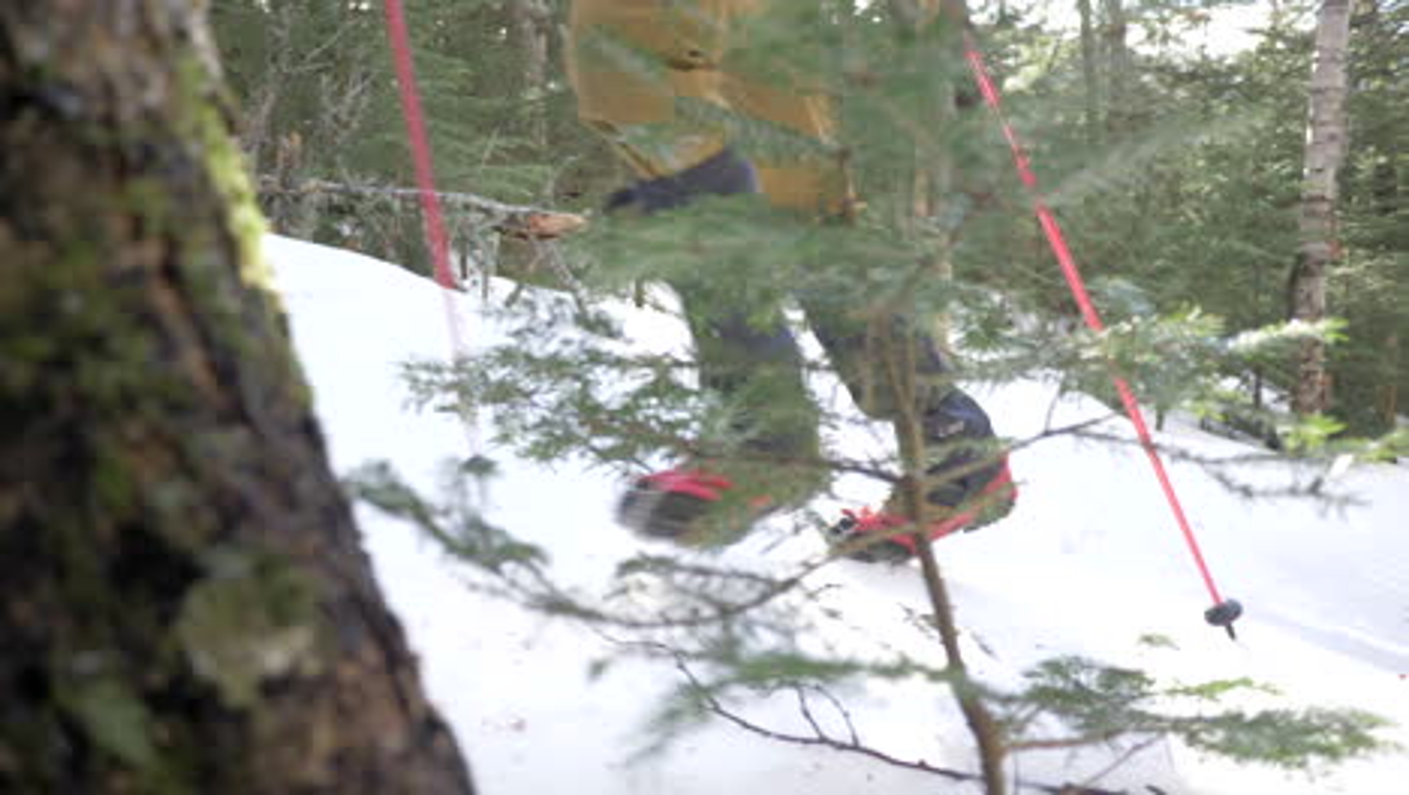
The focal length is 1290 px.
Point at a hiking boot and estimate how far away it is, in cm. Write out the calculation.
Position in the image: (702, 504)
Edges: (618, 510), (811, 492)
Apparent span = √((811 - 618)² + (510 - 492)²) = 194 px
Physical span ≈ 29.0 cm
Distance = focal length × physical span / apparent span = 1290 × 29.0 / 194 = 192.8 cm
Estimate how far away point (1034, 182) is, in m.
1.24
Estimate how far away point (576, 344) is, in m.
1.74
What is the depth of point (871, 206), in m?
1.36
